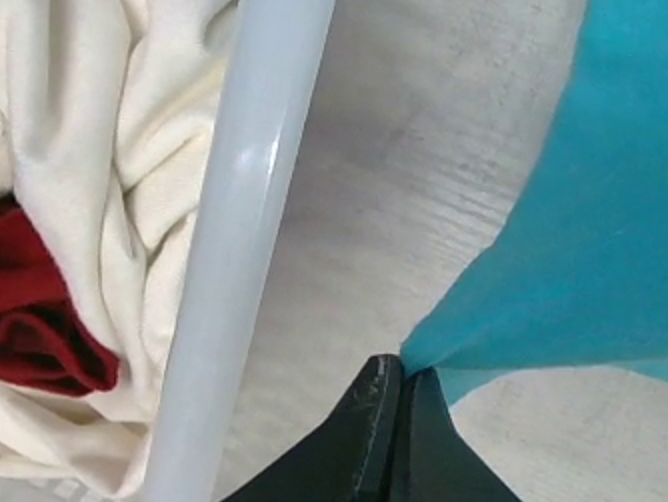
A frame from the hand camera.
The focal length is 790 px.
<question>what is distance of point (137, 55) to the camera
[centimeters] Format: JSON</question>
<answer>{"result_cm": 16.0}</answer>
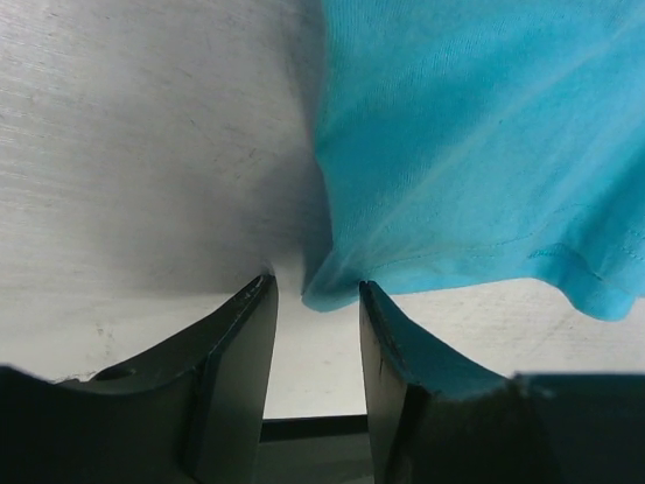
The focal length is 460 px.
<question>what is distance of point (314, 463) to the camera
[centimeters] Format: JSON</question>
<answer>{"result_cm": 28.9}</answer>
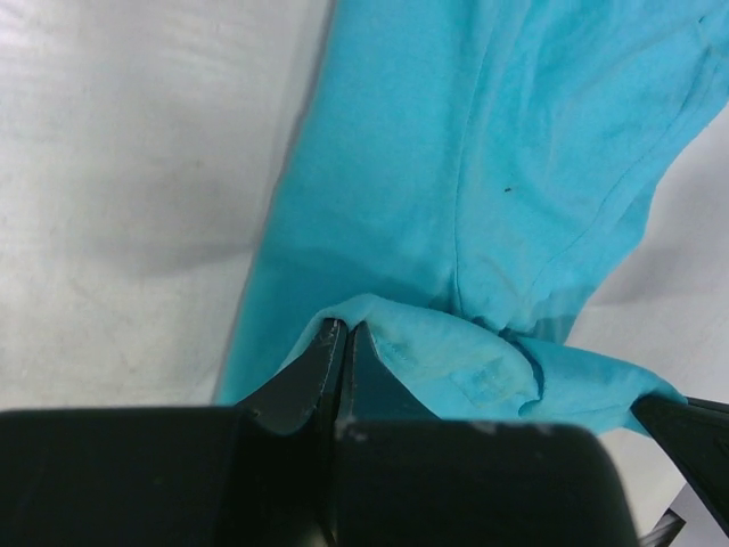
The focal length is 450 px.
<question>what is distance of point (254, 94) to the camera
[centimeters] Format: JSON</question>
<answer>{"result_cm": 14.6}</answer>
